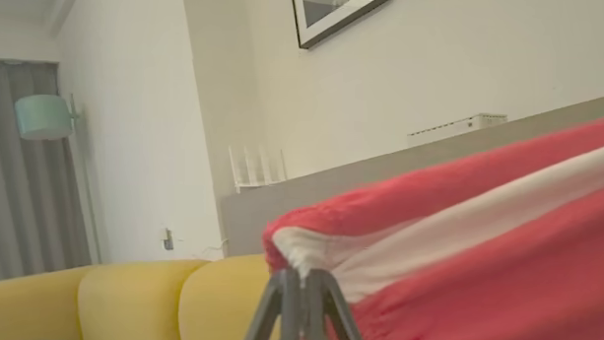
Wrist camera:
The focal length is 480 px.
So how far away from us is the spot at pixel column 540, row 48 in this picture? Report lengths in m. Return JSON.
Answer:
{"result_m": 1.15}
So how far away from us is the spot at pixel column 428, row 302 in this picture? Report lengths in m. Return JSON.
Answer:
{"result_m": 0.13}
So how far away from us is the spot at pixel column 51, row 117 in this picture? Report lengths in m. Return JSON.
Answer:
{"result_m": 2.84}
So how far away from us is the spot at pixel column 30, row 34 in this picture? Report lengths in m. Return JSON.
Answer:
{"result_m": 3.36}
So how far away from us is the spot at pixel column 68, row 34 in this picture? Report lengths in m. Return JSON.
Answer:
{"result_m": 3.19}
So how far away from us is the spot at pixel column 127, row 28 in this picture? Report lengths in m. Return JSON.
Answer:
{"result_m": 2.38}
